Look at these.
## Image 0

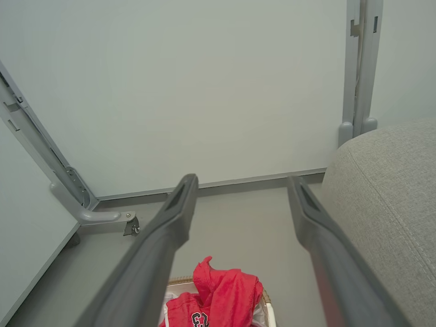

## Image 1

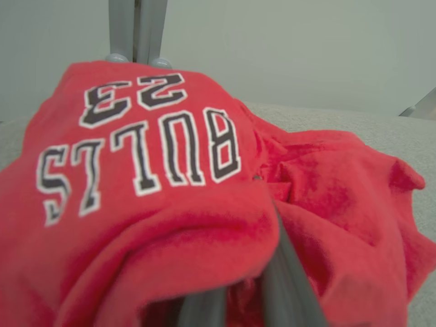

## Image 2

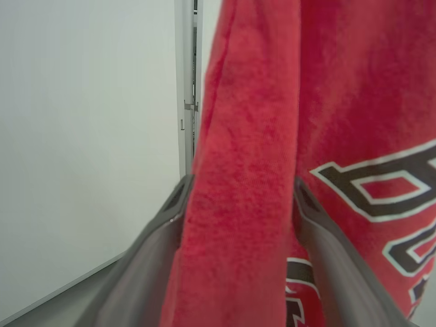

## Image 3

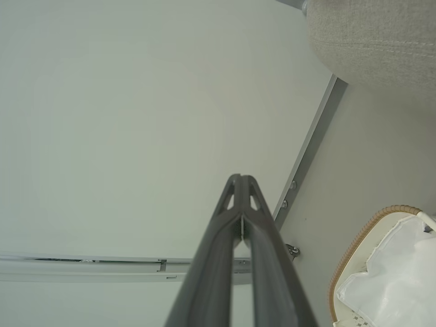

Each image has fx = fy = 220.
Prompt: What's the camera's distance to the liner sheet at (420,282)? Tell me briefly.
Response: Its depth is about 13.5in.

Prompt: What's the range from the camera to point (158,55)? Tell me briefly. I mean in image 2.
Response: About 24.9in from the camera.

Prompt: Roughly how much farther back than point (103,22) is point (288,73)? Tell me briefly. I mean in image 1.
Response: Something like 6.6in.

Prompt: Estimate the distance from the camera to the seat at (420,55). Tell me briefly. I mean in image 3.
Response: Its depth is about 6.7in.

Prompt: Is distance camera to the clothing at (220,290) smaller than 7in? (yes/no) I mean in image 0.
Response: No

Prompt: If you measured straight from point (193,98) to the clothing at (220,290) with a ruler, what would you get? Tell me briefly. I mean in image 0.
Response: About 20.9in.

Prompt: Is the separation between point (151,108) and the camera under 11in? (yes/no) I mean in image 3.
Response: No

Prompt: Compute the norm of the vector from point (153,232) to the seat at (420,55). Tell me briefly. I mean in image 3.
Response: Somewhere around 35.1in.

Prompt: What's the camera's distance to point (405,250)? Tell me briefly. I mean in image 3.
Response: Approximately 14.2in.

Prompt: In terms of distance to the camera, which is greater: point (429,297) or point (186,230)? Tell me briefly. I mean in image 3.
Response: Point (186,230) is more distant.

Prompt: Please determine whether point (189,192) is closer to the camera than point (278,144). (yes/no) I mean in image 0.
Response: Yes

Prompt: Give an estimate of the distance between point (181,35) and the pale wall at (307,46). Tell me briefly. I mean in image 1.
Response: The distance is about 10.9in.

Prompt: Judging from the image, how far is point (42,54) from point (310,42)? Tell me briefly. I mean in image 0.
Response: It's about 29.9in.

